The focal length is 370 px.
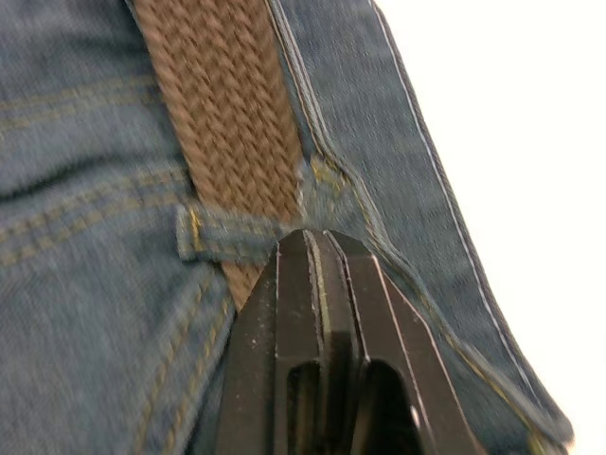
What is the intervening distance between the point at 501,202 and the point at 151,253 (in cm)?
10.2

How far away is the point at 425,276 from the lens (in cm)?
10.0

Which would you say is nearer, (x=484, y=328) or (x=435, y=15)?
(x=484, y=328)

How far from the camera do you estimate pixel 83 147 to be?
0.094 m

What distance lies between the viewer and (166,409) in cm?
7.6

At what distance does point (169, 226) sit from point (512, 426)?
94mm

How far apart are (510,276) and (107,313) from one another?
106mm

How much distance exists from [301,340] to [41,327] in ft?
0.196

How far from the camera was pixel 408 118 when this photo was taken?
4.60 inches

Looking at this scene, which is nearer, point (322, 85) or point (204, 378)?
point (204, 378)

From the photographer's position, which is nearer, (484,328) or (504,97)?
(484,328)

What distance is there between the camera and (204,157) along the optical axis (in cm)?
9.7

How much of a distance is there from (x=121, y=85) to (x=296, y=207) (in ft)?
0.192

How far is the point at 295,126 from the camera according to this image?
109 millimetres

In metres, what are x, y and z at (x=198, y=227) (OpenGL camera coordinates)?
(-0.026, 0.000, -0.092)

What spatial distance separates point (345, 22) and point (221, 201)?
0.244 feet

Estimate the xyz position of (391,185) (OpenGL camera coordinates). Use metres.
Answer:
(0.026, 0.012, -0.108)

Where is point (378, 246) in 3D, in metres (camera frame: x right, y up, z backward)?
(0.020, -0.005, -0.101)

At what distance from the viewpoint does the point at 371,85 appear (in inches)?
4.63

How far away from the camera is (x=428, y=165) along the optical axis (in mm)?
113

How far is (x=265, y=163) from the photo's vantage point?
0.338 feet
